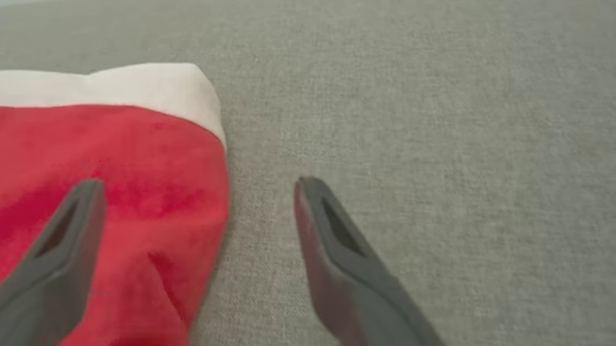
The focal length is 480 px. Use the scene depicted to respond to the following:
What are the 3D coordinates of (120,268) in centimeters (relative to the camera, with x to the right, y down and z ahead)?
(-5.2, 2.7, 12.6)

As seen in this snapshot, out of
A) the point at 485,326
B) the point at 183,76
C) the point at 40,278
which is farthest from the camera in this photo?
the point at 183,76

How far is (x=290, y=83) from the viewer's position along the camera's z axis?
0.233 m

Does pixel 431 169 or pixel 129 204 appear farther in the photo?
pixel 431 169

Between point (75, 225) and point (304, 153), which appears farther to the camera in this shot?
point (304, 153)

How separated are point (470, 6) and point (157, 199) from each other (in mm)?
207

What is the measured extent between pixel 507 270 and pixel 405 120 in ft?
0.245

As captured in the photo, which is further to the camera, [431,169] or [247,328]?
[431,169]

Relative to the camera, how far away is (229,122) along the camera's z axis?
21.6 cm

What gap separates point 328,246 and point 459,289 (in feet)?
0.236

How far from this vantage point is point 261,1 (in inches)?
12.40

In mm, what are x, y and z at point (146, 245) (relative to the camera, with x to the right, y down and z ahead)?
(-48, 22, 135)

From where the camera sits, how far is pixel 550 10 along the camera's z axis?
0.260m

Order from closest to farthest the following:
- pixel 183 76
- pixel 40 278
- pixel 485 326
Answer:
1. pixel 40 278
2. pixel 485 326
3. pixel 183 76

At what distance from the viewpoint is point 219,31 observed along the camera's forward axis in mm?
287

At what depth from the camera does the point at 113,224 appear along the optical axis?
5.67 inches

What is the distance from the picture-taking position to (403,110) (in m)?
0.210

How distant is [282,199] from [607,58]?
15.3cm

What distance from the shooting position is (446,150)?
19.0 cm

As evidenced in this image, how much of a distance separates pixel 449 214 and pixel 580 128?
0.212 feet

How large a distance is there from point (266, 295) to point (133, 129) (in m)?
0.074

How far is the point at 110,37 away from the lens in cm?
30.1

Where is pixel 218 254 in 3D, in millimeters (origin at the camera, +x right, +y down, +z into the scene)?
(-31, 29, 164)
